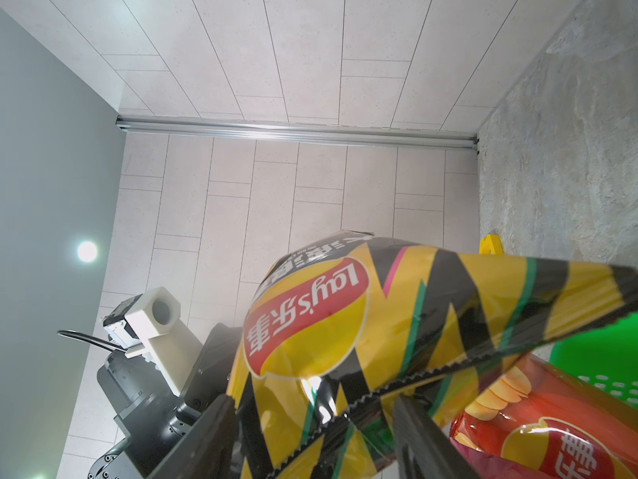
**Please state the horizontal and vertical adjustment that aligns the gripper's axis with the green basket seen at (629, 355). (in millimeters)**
Right: 254mm; down: 76mm

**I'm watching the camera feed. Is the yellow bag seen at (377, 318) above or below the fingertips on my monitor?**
Above

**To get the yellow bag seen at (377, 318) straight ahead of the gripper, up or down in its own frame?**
Up

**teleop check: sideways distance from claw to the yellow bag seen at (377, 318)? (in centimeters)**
Right: 2cm

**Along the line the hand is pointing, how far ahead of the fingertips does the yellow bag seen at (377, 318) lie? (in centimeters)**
1cm

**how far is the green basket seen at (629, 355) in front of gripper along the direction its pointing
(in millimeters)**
99mm

